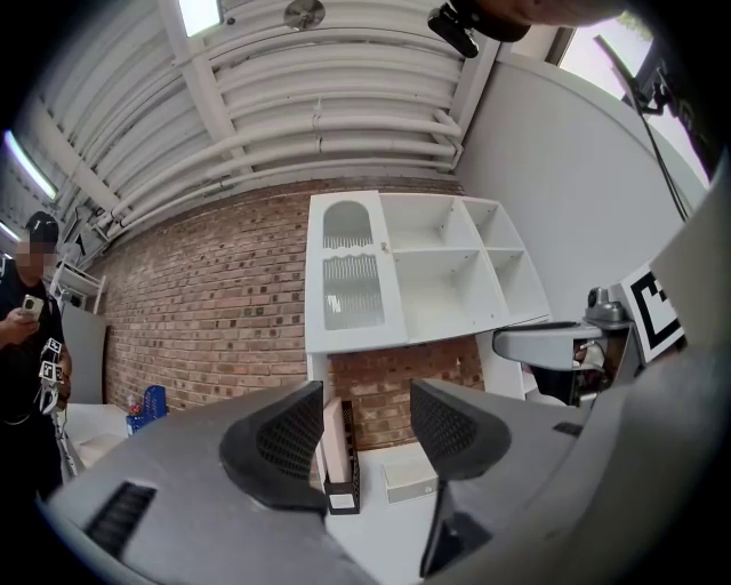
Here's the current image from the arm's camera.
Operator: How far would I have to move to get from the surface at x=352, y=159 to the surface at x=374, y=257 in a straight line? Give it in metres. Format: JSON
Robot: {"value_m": 0.989}
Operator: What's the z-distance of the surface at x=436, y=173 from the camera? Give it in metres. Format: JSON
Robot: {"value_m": 1.317}
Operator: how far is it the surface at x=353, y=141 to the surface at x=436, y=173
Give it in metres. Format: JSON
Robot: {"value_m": 0.830}
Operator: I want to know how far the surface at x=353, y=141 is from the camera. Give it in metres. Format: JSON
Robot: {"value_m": 0.930}
